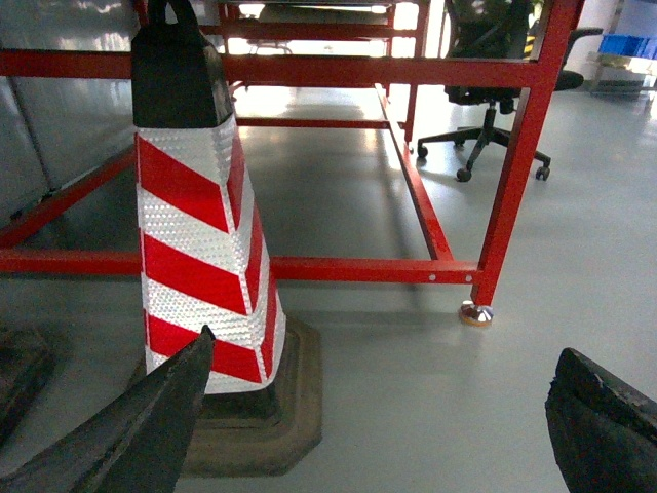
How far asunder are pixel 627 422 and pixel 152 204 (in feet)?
1.842

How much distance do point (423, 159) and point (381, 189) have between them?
48.5 cm

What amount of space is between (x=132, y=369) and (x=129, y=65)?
580mm

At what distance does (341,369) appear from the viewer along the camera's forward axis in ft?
2.813

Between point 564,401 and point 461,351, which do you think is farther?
point 461,351

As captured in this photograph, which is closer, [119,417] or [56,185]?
[119,417]

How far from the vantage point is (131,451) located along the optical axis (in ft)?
0.225

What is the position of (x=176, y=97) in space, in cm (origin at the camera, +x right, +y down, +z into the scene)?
(-19.4, -19.1, 49.6)

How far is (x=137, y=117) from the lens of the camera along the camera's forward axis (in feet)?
1.647

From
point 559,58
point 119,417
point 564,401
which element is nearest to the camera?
point 119,417

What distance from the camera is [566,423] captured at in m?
0.089

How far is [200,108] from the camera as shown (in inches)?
19.78

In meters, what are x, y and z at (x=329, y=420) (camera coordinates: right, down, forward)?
(-0.013, 0.305, 0.753)

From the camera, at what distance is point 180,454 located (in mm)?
86

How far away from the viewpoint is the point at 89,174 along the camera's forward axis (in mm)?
1434

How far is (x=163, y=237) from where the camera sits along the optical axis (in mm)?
560

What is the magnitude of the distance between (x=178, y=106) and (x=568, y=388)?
1.706 feet

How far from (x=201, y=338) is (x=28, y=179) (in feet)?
5.015

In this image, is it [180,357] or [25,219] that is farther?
[25,219]

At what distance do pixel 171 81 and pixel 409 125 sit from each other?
175.1cm

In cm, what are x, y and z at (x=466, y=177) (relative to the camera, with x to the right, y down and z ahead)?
(56.2, -33.4, 176.6)

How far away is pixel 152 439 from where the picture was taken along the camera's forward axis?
74mm

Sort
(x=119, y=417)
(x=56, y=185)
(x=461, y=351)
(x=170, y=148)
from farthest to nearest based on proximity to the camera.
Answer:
(x=56, y=185)
(x=461, y=351)
(x=170, y=148)
(x=119, y=417)
